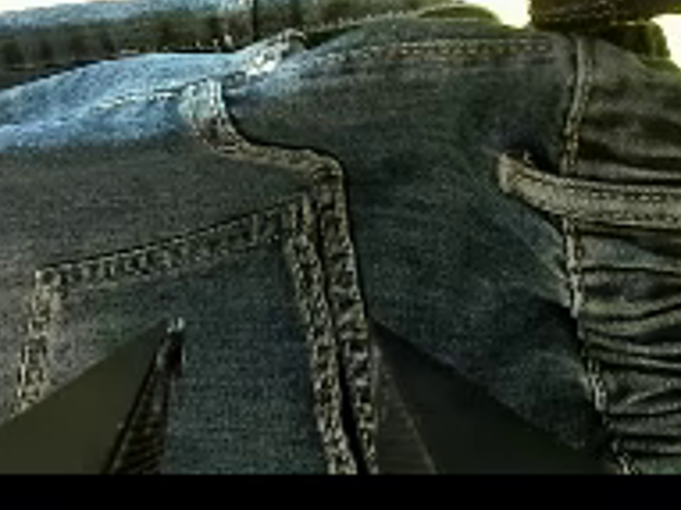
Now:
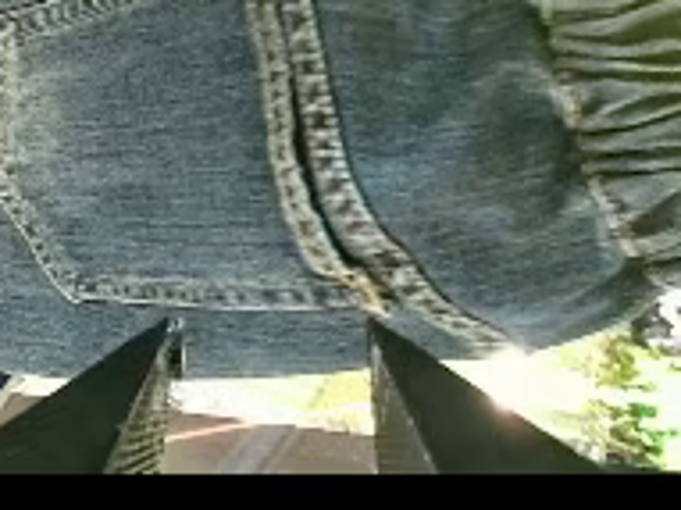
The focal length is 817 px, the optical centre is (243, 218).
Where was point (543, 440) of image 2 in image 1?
on the gripper
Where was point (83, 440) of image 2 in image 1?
on the gripper
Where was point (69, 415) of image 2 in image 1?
on the gripper
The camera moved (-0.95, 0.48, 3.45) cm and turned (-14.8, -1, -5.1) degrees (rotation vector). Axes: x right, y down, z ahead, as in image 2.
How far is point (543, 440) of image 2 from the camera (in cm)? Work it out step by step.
Match in image 1: it moves with the camera, so can't triangulate
Depth ~ 13.3 cm
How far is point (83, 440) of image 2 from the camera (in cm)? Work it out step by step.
Match in image 1: it moves with the camera, so can't triangulate
Depth ~ 13.4 cm
